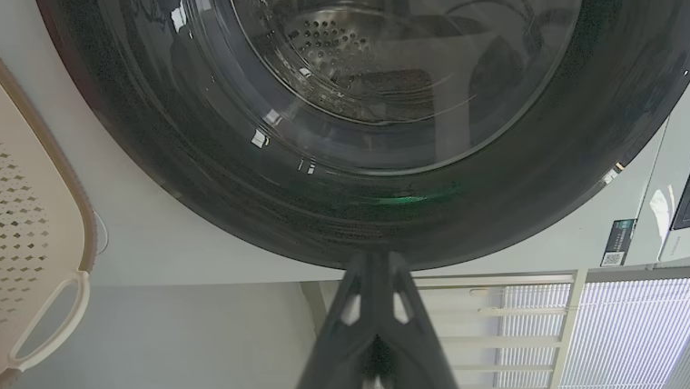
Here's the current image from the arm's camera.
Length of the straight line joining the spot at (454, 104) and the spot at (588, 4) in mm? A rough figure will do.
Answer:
128 millimeters
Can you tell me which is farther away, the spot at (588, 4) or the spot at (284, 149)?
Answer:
the spot at (284, 149)
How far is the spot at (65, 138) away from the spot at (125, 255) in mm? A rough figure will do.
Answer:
159 millimeters
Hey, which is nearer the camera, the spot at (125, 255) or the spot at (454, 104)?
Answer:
the spot at (454, 104)
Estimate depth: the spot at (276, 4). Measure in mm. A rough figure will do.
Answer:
396 millimeters
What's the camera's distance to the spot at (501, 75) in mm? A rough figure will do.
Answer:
359 millimeters
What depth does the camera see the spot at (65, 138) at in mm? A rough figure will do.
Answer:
440 millimeters
